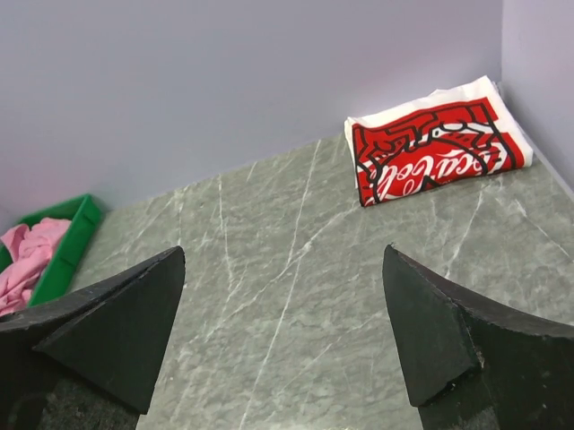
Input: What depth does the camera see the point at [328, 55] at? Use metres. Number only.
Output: 0.632
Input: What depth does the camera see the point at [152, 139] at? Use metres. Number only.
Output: 0.757
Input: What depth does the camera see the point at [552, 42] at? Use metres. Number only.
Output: 0.473
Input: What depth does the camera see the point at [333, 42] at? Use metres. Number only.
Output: 0.616
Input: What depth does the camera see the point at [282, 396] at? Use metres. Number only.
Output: 0.437
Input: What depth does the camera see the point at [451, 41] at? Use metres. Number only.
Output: 0.616
